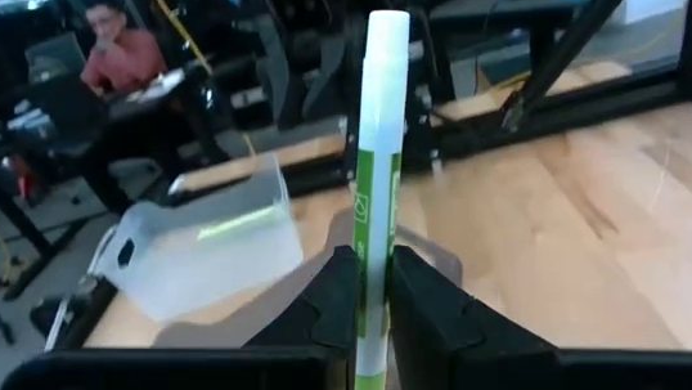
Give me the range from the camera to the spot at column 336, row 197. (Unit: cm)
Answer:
I'd say 52.6 centimetres.
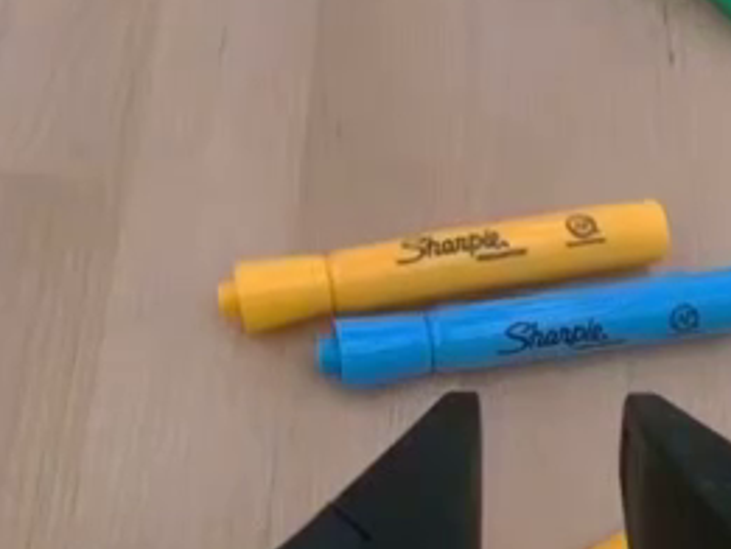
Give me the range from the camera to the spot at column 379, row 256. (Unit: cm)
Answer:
I'd say 23.6 centimetres.
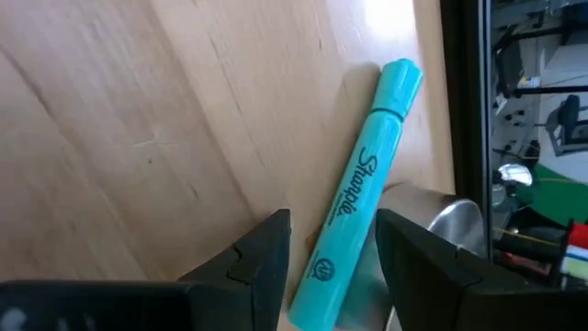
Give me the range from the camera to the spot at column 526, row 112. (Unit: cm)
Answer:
I'd say 300.4 centimetres.
